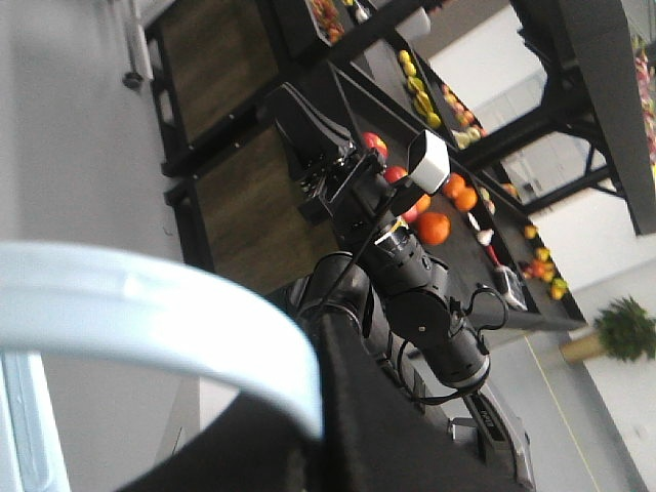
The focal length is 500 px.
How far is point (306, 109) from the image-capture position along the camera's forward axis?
406mm

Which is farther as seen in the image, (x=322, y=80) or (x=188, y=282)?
(x=322, y=80)

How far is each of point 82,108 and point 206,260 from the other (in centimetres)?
64.5

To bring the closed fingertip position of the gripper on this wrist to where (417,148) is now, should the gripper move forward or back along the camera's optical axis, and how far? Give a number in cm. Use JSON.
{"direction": "forward", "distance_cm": 29.2}

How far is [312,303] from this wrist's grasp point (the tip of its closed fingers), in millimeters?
409

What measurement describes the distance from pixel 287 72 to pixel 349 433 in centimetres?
154.5

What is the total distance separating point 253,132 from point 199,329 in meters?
1.56

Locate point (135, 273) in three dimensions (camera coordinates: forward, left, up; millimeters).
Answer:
(66, 23, -6)

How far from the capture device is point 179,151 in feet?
5.94

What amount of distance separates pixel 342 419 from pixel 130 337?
35 millimetres

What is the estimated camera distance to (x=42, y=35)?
1670 millimetres

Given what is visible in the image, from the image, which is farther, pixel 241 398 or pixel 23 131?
pixel 23 131

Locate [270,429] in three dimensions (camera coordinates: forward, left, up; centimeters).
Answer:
(7.2, 0.6, -2.9)

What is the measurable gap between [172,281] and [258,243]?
1.44 metres

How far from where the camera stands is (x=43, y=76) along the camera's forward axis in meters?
1.59

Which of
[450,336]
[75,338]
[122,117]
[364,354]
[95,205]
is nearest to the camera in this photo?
[75,338]

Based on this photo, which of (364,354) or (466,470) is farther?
(364,354)

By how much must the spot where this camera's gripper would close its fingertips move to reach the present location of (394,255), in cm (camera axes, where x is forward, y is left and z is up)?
(31.6, -6.8, 0.5)

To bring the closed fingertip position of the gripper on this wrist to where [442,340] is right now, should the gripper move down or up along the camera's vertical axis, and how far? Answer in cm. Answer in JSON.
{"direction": "down", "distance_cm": 7.3}

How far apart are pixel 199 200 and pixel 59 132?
0.46m

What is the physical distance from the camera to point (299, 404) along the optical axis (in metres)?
0.08

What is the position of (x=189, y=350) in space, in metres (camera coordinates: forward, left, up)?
(0.065, 0.016, -0.016)

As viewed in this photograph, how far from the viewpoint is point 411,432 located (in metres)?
0.07

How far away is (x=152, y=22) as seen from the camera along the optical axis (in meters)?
2.02

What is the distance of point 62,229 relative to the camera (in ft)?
4.53

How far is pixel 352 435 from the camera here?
0.07 m

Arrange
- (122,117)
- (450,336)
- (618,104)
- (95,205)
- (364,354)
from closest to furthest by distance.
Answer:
1. (364,354)
2. (450,336)
3. (618,104)
4. (95,205)
5. (122,117)
